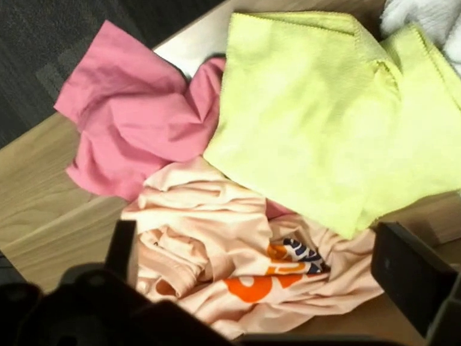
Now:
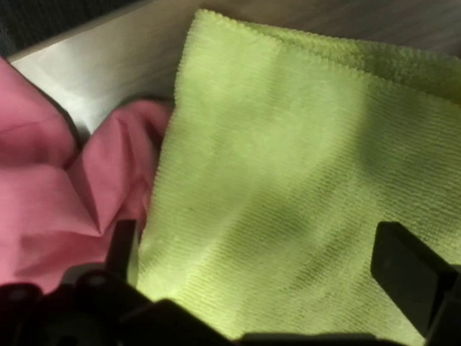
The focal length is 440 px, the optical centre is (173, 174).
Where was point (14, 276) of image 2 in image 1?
[168, 141]
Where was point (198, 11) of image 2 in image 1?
[232, 14]
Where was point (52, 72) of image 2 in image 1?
[171, 52]
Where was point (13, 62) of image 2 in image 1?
[154, 50]
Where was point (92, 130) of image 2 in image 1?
[192, 75]
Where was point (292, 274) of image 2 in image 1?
[290, 129]
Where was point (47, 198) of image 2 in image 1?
[176, 107]
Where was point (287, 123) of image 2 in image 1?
[278, 58]
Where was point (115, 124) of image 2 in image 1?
[201, 71]
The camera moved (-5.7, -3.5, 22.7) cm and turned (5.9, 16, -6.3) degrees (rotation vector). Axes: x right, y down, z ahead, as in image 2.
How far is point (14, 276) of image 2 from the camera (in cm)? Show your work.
Same point in image 1: (168, 141)
Lens distortion: small
Without the rotation = (168, 141) rotated by (-5.9, -16, 6.3) degrees = (43, 179)
Shift in y = 179 − 276 = -97 px
Pixels from centre = 179 − 174 = 5 px
Depth = (focal length × move down − pixels from centre × move ahead) / shift = (440 × (-3.5) − 5 × 22.7) / (-97) = (-1540 − 113.5) / (-97) = -1653.5 / (-97) = 17.0 cm
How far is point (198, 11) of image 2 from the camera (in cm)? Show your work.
Same point in image 1: (232, 14)
Lens distortion: small
Without the rotation = (232, 14) rotated by (-5.9, -16, 6.3) degrees = (123, 65)
Shift in x = 123 − 198 = -75 px
Pixels from centre = 123 − 173 = -50 px
Depth = (focal length × move right − pixels from centre × move ahead) / shift = (440 × (-5.7) − (-50) × 22.7) / (-75) = (-2508 − (-1135)) / (-75) = -1373 / (-75) = 18.3 cm
